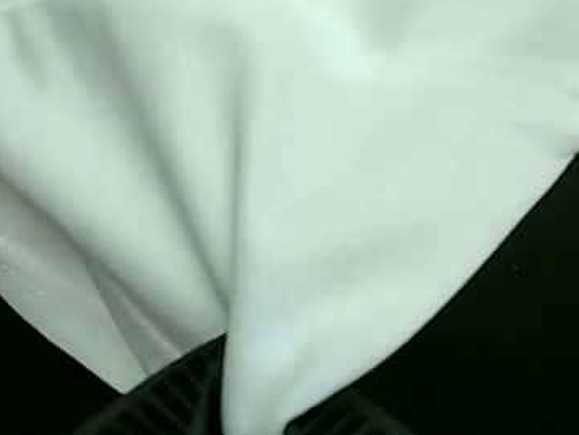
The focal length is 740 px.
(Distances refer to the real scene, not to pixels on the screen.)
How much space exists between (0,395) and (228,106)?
4.50 inches

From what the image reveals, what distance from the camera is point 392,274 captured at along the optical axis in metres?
0.132

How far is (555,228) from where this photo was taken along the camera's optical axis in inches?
7.48

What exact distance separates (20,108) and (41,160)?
11mm

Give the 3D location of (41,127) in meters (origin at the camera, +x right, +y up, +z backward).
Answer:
(-0.048, 0.017, -0.142)

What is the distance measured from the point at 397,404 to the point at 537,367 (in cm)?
3.9

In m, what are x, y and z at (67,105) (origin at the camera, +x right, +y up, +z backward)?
(-0.043, 0.022, -0.142)

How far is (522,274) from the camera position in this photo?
0.193m

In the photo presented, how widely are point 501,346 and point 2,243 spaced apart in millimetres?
129

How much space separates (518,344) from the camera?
0.199 meters

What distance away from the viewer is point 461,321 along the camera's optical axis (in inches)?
7.72

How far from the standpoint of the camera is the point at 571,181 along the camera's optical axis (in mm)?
187

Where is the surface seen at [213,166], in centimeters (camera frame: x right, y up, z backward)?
(-1.4, 0.9, -13.4)

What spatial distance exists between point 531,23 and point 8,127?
0.103m

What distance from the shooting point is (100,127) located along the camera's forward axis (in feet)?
0.463

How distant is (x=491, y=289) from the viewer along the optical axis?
194 millimetres

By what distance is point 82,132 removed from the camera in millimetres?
141

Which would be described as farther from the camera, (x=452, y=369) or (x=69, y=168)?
(x=452, y=369)

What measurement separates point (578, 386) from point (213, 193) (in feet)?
0.414

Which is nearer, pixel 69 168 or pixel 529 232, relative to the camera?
pixel 69 168

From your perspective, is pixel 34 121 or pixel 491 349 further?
pixel 491 349
